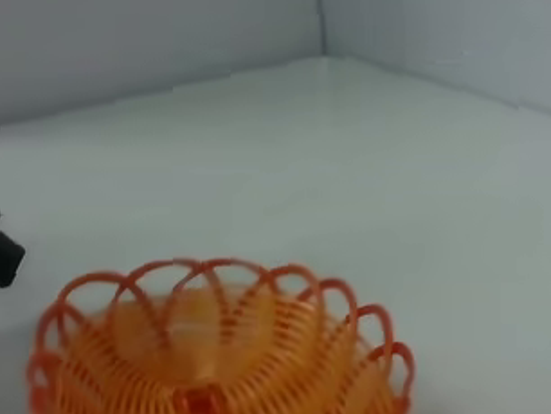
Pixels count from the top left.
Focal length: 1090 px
Operator: which is deeper the spot at pixel (225, 62) or the spot at pixel (188, 413)
Robot: spot at pixel (225, 62)
Operator: Along the viewing direction, how far away is the spot at pixel (132, 92)? Give it in mm. Digits only.
Robot: 911
Operator: The spot at pixel (443, 234) closer than 300 millimeters to the lens?
Robot: No.
Operator: Identify whichever of the spot at pixel (287, 373) and the spot at pixel (308, 107) lies farther from the camera.
Robot: spot at pixel (308, 107)
Operator: how about the spot at pixel (225, 128), is it farther than 2000 millimeters from the camera
Robot: No.
Operator: Measure the spot at pixel (225, 62) to the spot at pixel (132, 92), straight line. Give it in mm. Digits only.
Robot: 86
Operator: how far the spot at pixel (443, 234) from the spot at pixel (308, 107)
Give it in mm. Digits only.
Robot: 279
